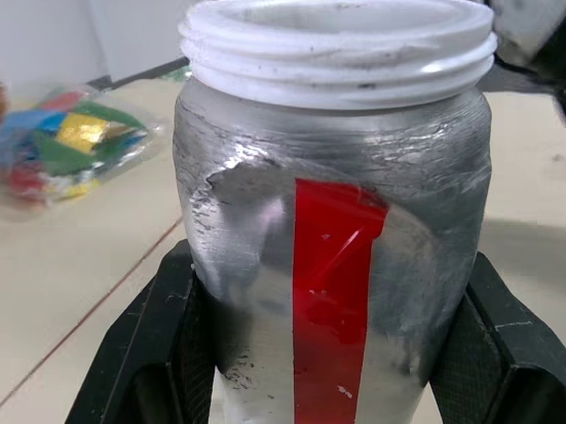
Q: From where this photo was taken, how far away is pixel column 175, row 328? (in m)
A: 0.062
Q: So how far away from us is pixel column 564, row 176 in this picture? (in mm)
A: 328
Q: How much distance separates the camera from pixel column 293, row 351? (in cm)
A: 6.5
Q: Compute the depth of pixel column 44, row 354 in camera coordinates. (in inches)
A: 8.8
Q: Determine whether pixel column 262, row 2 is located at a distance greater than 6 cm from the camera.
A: yes
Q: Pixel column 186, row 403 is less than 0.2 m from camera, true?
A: yes
